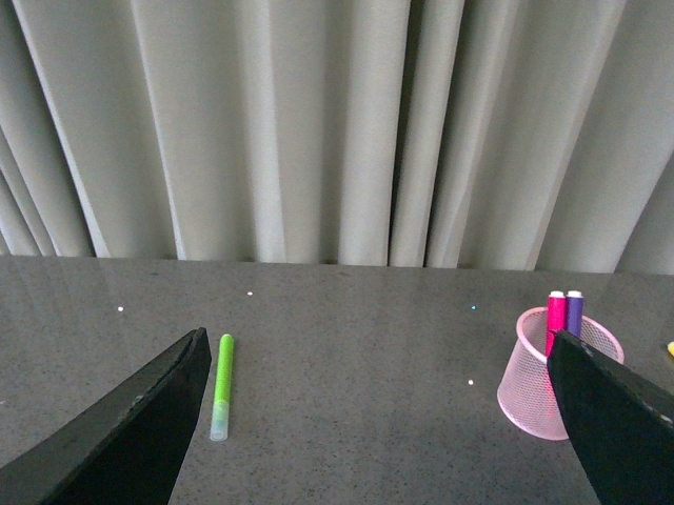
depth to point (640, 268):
69.0 cm
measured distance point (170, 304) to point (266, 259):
17.0 cm
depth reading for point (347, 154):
58.6 cm
